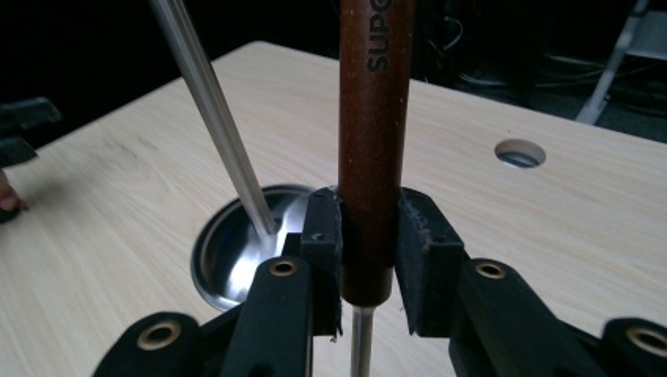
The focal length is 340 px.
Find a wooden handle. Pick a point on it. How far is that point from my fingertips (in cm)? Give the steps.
Where the fingertips would meet: pixel (359, 208), depth: about 11.2 cm
Wooden handle: pixel (376, 19), depth: about 7.3 cm
Ahead = object depth - fingertip depth = 7.3 - 11.2 = -3.9 cm
Right of the fingertips: about 0.1 cm
Down from the fingertips: about -4.3 cm
Total distance = sqrt(ahead^2 + right^2 + down^2) = sqrt((-3.9)^2 + 0.1^2 + (-4.3)^2) = 5.8 cm
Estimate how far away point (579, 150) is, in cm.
34.9
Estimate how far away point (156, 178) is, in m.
0.41
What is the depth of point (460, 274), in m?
0.07
